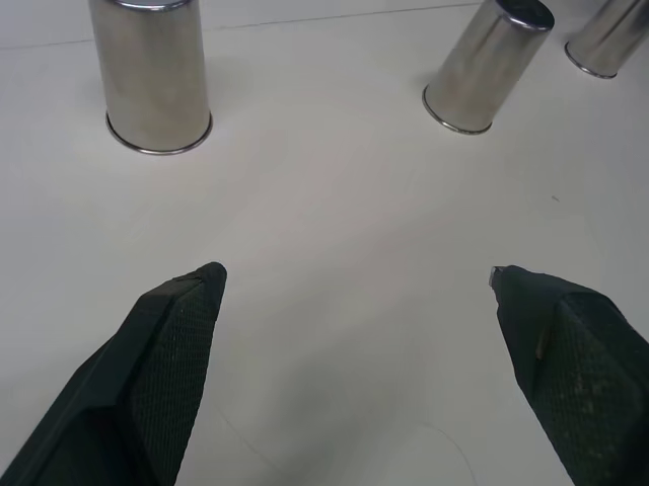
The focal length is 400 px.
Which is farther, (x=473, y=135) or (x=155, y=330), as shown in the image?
(x=473, y=135)

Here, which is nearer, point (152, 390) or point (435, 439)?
point (152, 390)

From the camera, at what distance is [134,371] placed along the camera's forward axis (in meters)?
0.060

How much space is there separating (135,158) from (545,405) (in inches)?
8.66

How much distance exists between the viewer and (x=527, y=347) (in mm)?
82

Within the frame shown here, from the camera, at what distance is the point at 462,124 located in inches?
11.73

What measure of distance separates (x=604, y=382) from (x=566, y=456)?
0.019 m

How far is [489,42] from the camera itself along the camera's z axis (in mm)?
259

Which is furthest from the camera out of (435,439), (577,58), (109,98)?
(577,58)

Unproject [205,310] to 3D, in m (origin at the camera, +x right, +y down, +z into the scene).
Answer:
(-0.027, 0.015, 0.089)

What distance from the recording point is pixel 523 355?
84mm

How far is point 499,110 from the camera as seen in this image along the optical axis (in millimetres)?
324

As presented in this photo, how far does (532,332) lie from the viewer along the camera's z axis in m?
0.080

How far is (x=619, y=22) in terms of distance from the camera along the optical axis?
1.198ft

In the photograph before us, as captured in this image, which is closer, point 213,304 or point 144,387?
point 144,387

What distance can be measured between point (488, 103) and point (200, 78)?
7.86 inches

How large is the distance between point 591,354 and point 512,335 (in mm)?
25

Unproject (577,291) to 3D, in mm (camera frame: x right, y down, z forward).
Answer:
(47, 9, 74)

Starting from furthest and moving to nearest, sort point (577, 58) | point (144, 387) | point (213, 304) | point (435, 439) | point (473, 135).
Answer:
point (577, 58) > point (473, 135) > point (435, 439) > point (213, 304) > point (144, 387)

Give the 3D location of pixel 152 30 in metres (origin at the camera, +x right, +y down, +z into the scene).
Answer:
(-0.074, -0.093, 0.171)

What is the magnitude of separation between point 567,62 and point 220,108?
361 mm

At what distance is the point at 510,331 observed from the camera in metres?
0.090
